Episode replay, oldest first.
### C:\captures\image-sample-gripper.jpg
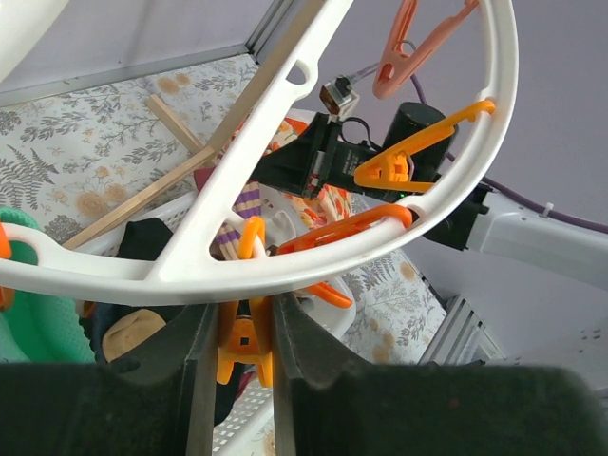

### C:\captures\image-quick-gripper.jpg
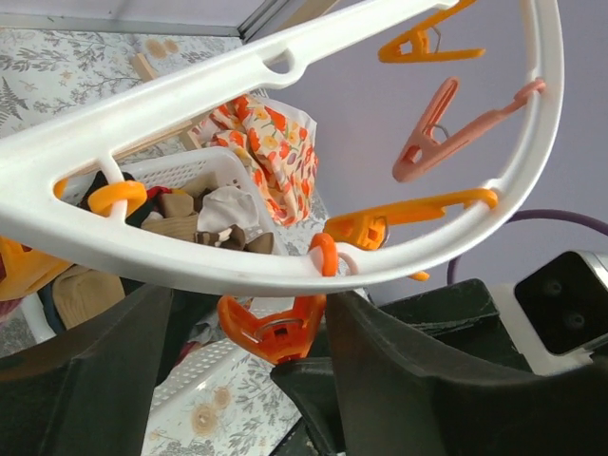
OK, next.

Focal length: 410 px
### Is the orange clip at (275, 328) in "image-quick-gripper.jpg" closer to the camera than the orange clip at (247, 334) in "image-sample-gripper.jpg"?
No

